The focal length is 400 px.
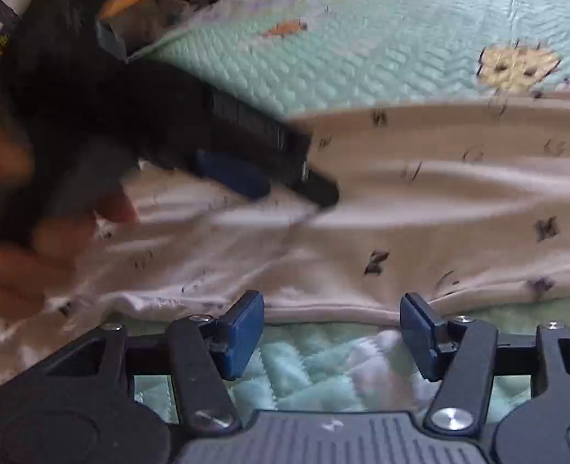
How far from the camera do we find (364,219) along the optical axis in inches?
7.47

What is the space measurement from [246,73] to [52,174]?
1.111 feet

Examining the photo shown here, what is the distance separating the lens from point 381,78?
308 millimetres

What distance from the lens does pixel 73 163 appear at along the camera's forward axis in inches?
5.78

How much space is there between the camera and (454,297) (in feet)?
0.464

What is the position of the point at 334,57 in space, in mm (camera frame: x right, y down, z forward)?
(47, -173, 383)

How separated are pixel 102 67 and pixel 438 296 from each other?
0.148 m

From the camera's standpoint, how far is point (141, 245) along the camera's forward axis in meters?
0.238

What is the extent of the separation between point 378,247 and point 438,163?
0.063m

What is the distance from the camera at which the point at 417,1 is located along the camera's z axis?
46.3 centimetres

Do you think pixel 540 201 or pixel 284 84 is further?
pixel 284 84

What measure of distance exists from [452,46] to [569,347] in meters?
0.318

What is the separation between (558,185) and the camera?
16.0cm

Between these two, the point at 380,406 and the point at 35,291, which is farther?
the point at 35,291

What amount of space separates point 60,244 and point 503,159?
212 mm

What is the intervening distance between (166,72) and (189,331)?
0.280 feet

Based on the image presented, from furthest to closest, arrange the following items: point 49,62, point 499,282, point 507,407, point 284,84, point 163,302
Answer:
point 284,84 > point 163,302 > point 499,282 > point 49,62 > point 507,407

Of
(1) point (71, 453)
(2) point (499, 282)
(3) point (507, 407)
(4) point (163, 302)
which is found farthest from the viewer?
(4) point (163, 302)

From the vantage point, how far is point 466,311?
0.138 metres

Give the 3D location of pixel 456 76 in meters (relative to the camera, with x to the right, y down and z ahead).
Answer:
(0.126, -0.115, 0.270)

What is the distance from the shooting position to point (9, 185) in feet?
0.439

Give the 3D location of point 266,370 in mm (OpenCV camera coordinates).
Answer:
(-8, 53, 152)

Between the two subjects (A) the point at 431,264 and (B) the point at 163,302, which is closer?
(A) the point at 431,264
